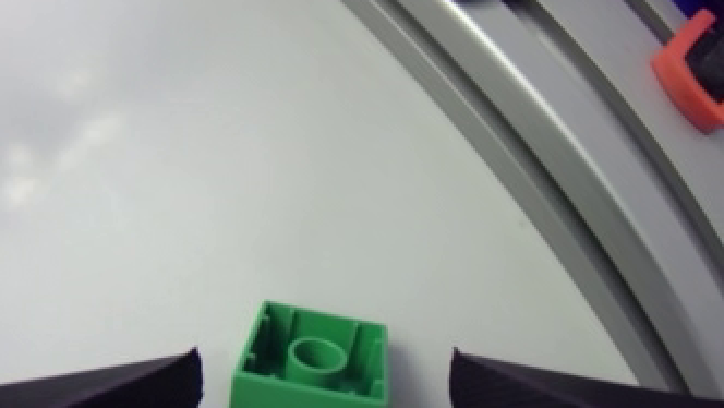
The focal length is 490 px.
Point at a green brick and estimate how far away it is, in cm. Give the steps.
Position in the image: (308, 402)
Endpoints: (237, 369), (386, 400)
Size in pixels = √((386 - 237)² + (400 - 369)²) = 152 px
Real size ≈ 3.2 cm
Depth = focal length × real size / size in pixels = 490 × 3.2 / 152 = 10.3 cm
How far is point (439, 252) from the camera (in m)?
0.137
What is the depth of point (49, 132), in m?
0.142
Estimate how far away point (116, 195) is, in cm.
13.8
